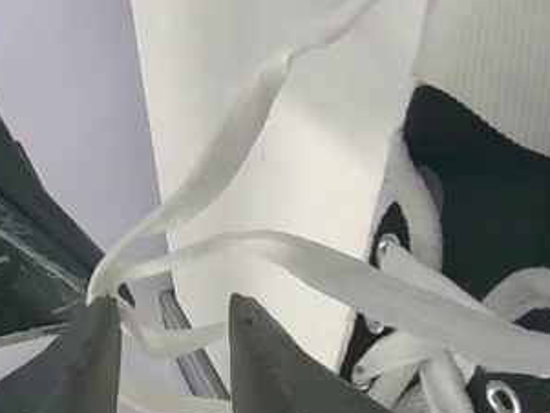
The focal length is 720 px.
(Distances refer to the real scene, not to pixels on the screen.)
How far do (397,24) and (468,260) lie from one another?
0.367 feet

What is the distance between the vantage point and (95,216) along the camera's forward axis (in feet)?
2.532

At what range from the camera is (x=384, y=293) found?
148 millimetres

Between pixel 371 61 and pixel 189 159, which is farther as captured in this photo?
pixel 189 159

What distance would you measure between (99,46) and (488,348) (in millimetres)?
630

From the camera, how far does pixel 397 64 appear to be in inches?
9.61

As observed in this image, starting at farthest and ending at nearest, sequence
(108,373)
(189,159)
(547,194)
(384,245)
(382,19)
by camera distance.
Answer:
(189,159), (382,19), (384,245), (547,194), (108,373)

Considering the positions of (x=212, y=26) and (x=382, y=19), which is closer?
(x=382, y=19)

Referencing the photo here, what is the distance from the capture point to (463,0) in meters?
0.142

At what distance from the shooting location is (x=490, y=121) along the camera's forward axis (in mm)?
144

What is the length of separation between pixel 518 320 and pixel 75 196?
66.8 centimetres

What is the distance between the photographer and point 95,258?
0.572 feet

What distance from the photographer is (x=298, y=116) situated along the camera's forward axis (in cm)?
33.2

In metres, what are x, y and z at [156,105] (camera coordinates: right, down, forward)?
(-0.104, -0.088, 0.616)

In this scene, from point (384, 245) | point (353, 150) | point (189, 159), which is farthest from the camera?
point (189, 159)

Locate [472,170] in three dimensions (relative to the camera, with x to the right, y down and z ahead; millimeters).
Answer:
(39, -7, 150)

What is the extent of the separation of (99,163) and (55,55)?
12.5 centimetres

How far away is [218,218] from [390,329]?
0.350m

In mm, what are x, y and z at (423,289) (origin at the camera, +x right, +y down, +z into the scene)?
(30, 17, 149)

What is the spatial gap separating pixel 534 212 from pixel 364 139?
0.145 meters

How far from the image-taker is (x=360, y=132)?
278mm

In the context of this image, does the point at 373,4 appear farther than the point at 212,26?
No

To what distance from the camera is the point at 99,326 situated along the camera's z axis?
0.118 m
